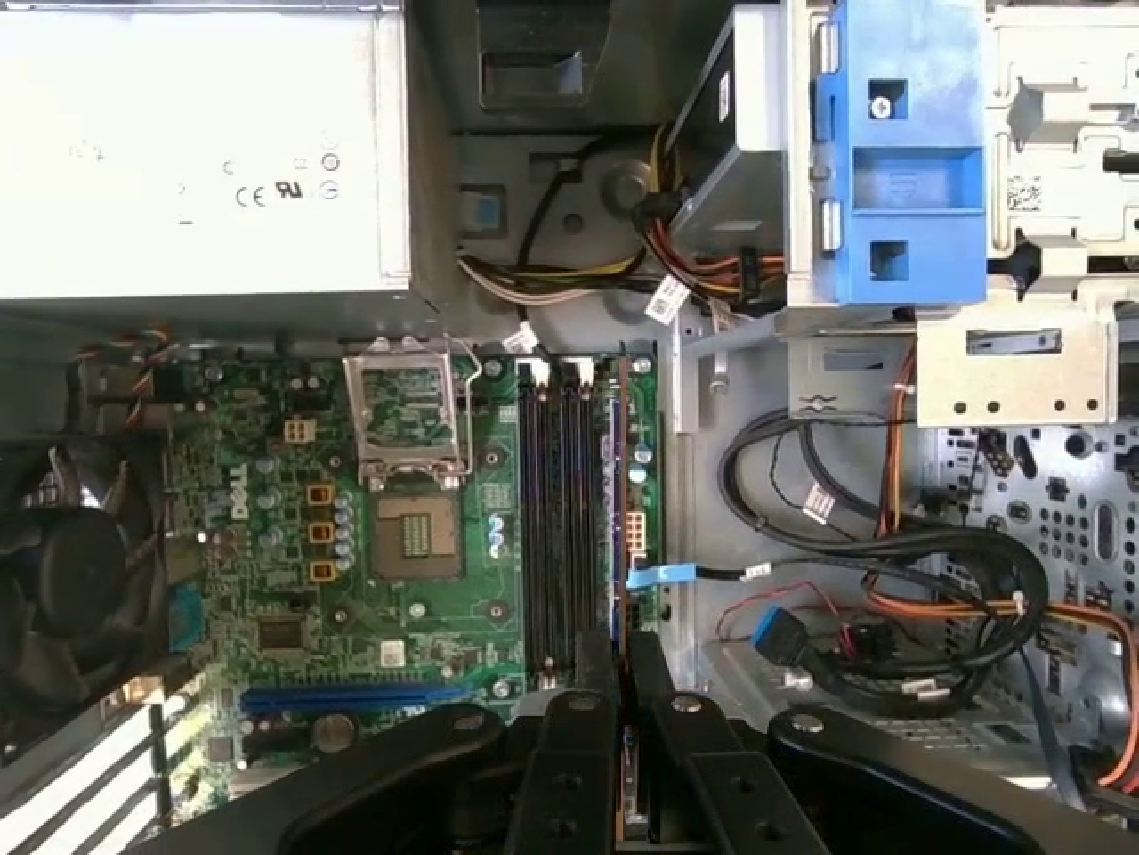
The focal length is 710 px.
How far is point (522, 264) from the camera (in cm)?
33.8
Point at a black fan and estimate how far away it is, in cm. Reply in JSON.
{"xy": [80, 512], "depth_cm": 23.8}
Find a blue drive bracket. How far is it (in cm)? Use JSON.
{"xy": [899, 88], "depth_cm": 19.1}
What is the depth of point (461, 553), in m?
0.34
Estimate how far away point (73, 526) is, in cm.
23.4
